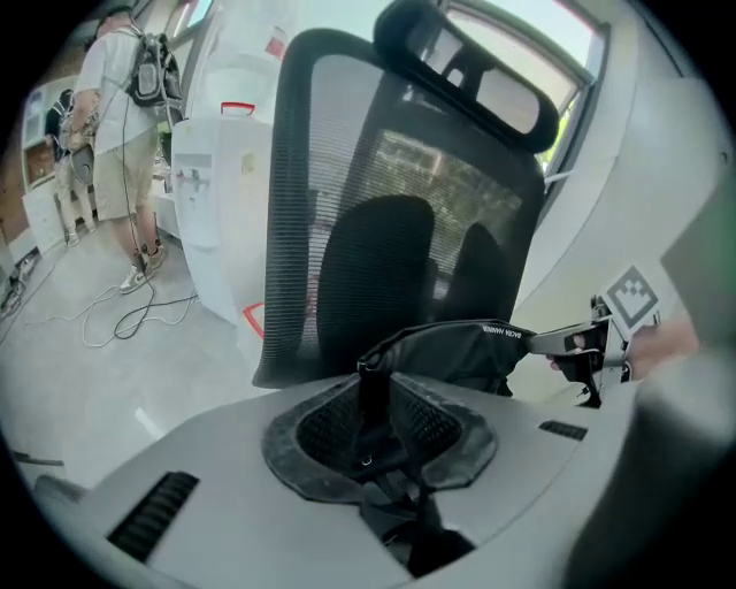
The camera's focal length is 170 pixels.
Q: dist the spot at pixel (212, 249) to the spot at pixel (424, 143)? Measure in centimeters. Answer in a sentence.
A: In the real scene, the spot at pixel (212, 249) and the spot at pixel (424, 143) are separated by 69.0 cm, point to point.
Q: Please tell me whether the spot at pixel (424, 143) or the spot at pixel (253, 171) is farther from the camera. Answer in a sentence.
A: Of the spot at pixel (424, 143) and the spot at pixel (253, 171), the one sitting further away is the spot at pixel (253, 171).
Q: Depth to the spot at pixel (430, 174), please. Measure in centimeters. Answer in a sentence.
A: The picture puts the spot at pixel (430, 174) at a depth of 18.3 cm.
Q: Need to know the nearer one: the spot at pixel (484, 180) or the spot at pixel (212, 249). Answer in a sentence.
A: The nearer to the camera, of the spot at pixel (484, 180) and the spot at pixel (212, 249), is the spot at pixel (484, 180).
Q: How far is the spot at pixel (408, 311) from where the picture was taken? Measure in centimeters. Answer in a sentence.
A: The range from the camera to the spot at pixel (408, 311) is 21.7 cm.
